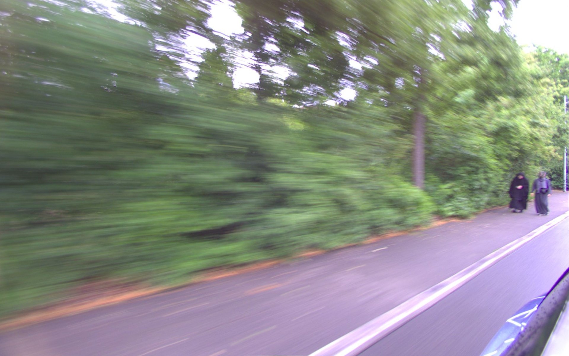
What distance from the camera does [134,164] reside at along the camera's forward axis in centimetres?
336

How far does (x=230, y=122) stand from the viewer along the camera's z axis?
4.12 meters

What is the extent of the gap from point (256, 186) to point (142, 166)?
170 centimetres

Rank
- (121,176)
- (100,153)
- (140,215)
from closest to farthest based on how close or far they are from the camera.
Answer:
(100,153) < (121,176) < (140,215)

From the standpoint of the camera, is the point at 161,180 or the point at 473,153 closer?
the point at 161,180

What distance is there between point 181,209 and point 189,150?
0.90 meters

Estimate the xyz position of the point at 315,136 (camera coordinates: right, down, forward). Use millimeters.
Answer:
(591, -618, 4942)

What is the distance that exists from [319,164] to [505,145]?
9258 millimetres

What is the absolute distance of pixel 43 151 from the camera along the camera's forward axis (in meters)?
2.70

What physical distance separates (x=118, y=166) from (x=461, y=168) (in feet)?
32.4

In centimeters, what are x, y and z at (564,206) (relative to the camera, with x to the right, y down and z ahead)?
(1281, 137, 1326)

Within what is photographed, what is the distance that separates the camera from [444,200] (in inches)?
361

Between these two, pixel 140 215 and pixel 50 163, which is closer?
pixel 50 163

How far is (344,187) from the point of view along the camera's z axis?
4893 millimetres

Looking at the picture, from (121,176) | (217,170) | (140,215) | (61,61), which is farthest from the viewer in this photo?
(217,170)

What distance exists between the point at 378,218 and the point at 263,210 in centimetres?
267

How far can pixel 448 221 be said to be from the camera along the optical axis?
8.53 metres

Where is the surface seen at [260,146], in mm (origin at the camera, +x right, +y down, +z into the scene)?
(-278, -365, 4019)

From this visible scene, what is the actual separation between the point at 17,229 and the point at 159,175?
1450mm

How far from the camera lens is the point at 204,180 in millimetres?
3523

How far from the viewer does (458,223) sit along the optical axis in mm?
8242

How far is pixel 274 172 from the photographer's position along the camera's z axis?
4.25m

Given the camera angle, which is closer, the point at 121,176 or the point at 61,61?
the point at 61,61
